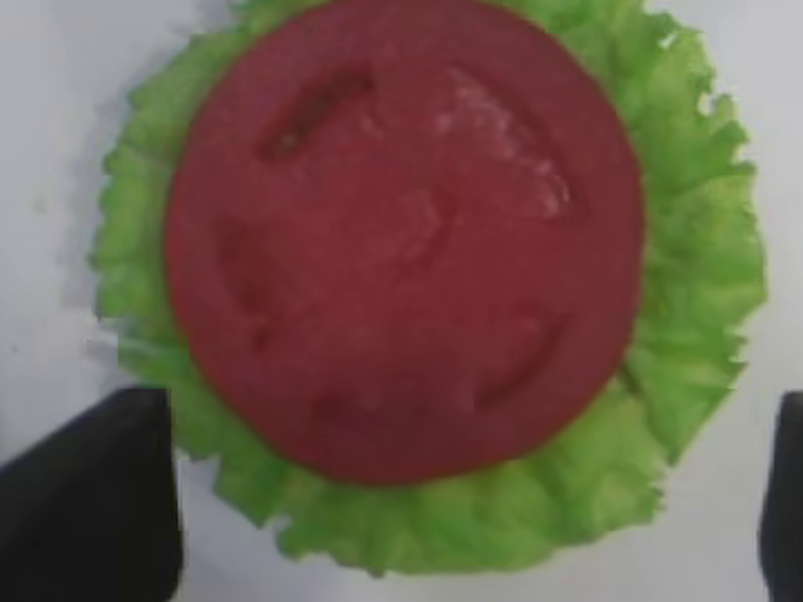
width of the frilly green lettuce leaf at (590,483) in scene = 112 mm
